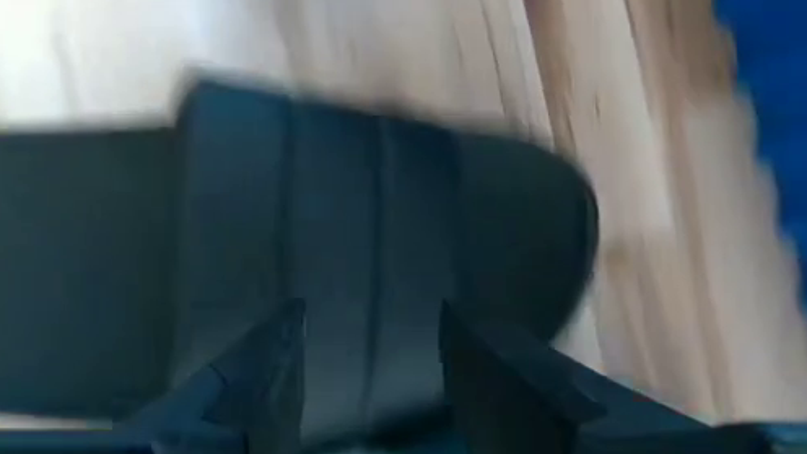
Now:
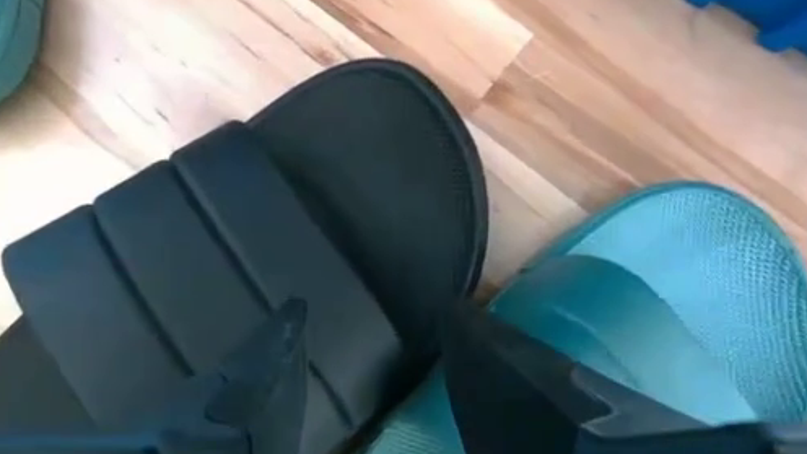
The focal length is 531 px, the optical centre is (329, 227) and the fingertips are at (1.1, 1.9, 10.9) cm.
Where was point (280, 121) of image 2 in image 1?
[472, 156]
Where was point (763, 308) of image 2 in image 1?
out of view
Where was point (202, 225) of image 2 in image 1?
[371, 195]
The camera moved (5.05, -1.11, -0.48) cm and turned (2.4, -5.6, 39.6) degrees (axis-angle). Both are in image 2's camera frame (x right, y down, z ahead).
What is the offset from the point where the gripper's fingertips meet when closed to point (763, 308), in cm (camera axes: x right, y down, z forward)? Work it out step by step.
Same point in image 1: out of view, so can't triangulate
Depth by eye ≈ 16.9 cm
Right of the camera ≈ 14.0 cm
Down from the camera ≈ 2.6 cm
Offset = (right, down, depth) - fingertips = (14.0, 2.6, 16.9) - (1.1, 1.9, 10.9) = (12.9, 0.7, 6.0) cm
Is that point where the fingertips would close? no
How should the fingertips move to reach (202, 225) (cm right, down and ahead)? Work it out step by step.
Same point in image 1: (371, 195)
Lens distortion: small
Without the rotation = (371, 195) rotated by (-2.4, 5.6, -39.6) degrees = (397, 178)
Disparity in x = 397 - 202 = 195 px
Pixels from centre = 397 - 329 = 68 px
Depth = (focal length * move right - pixels from centre * move ahead) / disparity = (531 * 5.05 - 68 * (-0.48)) / 195 = (2681.55 - (-32.64)) / 195 = 2714.19 / 195 = 13.9 cm
Right of the camera = (x - centre x) * depth / focal length = (202 - 329) * 13.9 / 531 = -3.3 cm
Down from the camera = (y - centre y) * depth / focal length = (225 - 227) * 13.9 / 531 = -0.1 cm
Offset = (right, down, depth) - fingertips = (-3.3, -0.1, 13.9) - (1.1, 1.9, 10.9) = (-4.4, -2.0, 3.0) cm
Is that point where the fingertips would close? no
